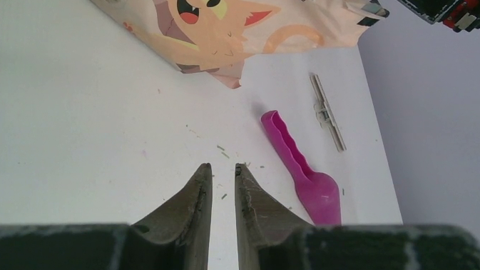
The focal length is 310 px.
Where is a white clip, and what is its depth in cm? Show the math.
Pixel: (324, 114)
Opposite edges: (310, 78), (338, 151)
Apparent size = √((338 − 310)² + (151 − 78)²) = 78 px
Real size ≈ 14.2 cm
Distance = focal length × real size ÷ apparent size = 310 × 14.2 ÷ 78 = 56.4 cm
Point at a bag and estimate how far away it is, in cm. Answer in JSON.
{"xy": [215, 13], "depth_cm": 27.5}
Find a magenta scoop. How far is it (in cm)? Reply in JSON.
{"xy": [316, 186], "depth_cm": 43.4}
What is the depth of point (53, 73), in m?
0.274
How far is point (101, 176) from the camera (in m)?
0.277
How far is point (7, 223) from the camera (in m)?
0.225
